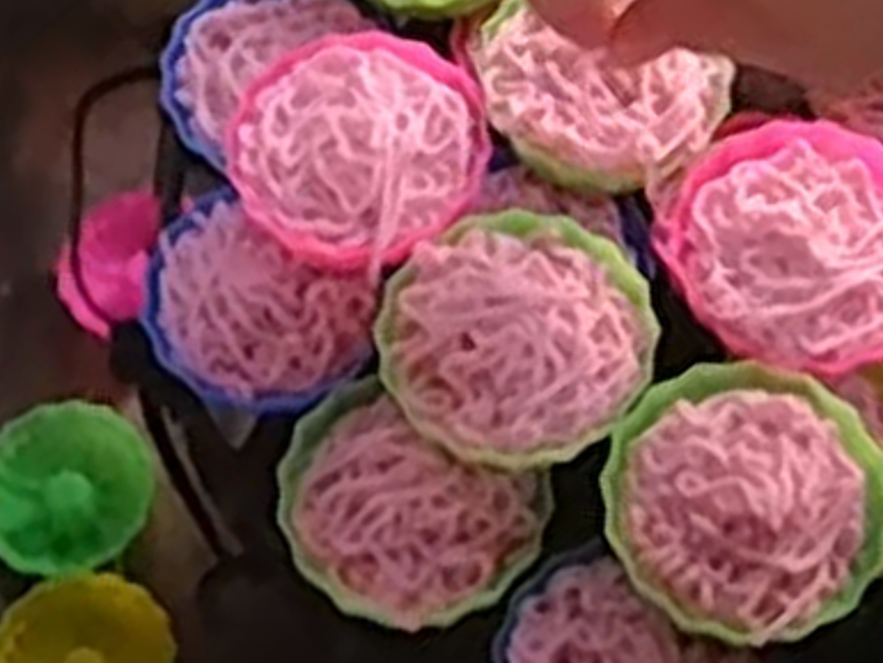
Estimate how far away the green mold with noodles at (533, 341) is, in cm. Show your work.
Edges: (375, 336), (659, 336)
Physical size ≈ 6.5 cm
Size in the image = 659 − 375 = 284 px
Focal length ≈ 1790 px
Depth = focal length × physical size / size in the image = 1790 × 6.5 / 284 = 41.0 cm
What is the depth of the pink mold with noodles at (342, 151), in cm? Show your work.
Edges: (223, 149), (493, 149)
Physical size ≈ 6.5 cm
Size in the image = 493 − 223 = 270 px
Depth = focal length × physical size / size in the image = 1790 × 6.5 / 270 = 43.1 cm
